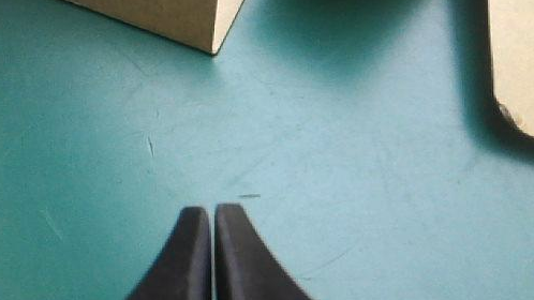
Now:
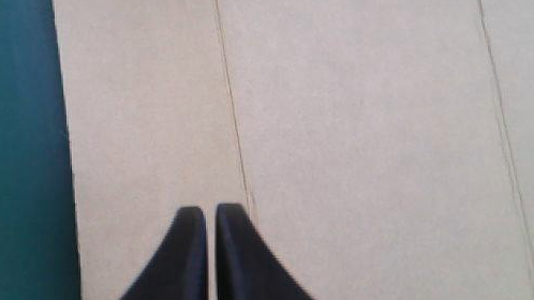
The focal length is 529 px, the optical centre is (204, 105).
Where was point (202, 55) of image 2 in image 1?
out of view
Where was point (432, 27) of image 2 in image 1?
out of view
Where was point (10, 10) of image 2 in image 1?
out of view
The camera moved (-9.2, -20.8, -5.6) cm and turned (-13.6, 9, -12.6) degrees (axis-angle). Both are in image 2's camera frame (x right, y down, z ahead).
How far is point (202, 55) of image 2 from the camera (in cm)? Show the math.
Same point in image 1: out of view, so can't triangulate
Estimated depth ≈ 32.6 cm
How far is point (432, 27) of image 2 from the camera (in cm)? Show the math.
Same point in image 1: out of view, so can't triangulate
Estimated depth ≈ 35.6 cm
